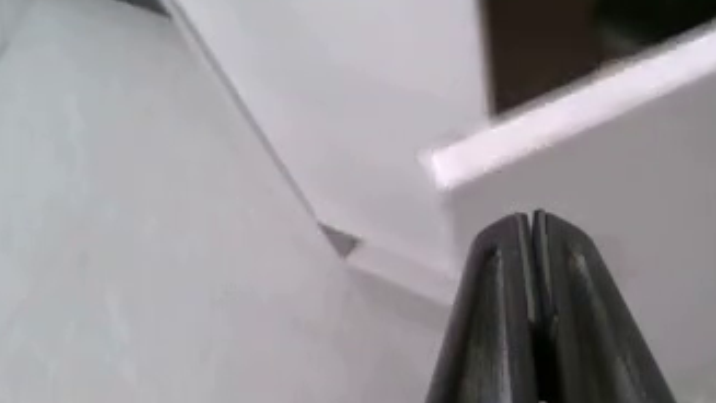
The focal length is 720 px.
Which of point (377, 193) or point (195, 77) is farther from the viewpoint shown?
point (195, 77)

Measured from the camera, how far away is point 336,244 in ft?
3.522

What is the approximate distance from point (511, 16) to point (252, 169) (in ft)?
2.541

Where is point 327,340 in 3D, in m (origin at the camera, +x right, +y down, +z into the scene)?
(-0.045, 0.215, 1.116)

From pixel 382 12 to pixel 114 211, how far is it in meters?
0.911

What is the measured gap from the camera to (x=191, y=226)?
4.100 ft

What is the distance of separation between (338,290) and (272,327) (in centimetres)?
11.7

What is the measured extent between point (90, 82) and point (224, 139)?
296 millimetres

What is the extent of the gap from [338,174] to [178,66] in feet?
2.209

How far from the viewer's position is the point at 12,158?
1396 millimetres

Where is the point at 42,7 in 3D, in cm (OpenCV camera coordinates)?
(-58.3, -36.0, 151.6)

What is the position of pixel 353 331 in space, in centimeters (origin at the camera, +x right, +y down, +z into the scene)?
(-0.5, 20.1, 111.2)

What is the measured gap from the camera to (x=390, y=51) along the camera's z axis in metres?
0.542

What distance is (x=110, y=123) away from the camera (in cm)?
137.1

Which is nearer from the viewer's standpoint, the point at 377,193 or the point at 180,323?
the point at 377,193

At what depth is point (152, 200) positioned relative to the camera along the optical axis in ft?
4.224

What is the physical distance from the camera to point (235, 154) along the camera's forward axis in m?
1.282

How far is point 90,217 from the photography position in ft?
4.286

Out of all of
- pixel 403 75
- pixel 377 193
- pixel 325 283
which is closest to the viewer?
pixel 403 75

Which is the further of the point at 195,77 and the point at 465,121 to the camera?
the point at 195,77

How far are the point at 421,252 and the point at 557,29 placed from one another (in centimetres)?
42.8

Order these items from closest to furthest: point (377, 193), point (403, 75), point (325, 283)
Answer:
point (403, 75) → point (377, 193) → point (325, 283)

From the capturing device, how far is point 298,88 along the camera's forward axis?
0.671m
